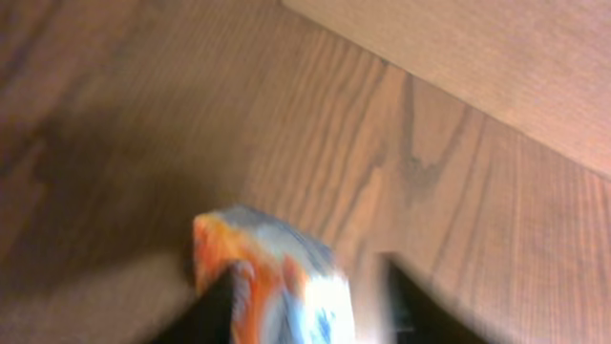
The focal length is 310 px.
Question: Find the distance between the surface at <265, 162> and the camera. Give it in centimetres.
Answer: 20.0 centimetres

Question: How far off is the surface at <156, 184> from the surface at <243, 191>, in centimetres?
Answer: 5.0 centimetres

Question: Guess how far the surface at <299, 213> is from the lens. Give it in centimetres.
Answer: 19.9 centimetres

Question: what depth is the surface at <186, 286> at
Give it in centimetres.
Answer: 16.7 centimetres

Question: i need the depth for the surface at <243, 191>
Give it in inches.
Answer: 7.5 inches

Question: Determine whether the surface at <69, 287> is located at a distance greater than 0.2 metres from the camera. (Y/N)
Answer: N

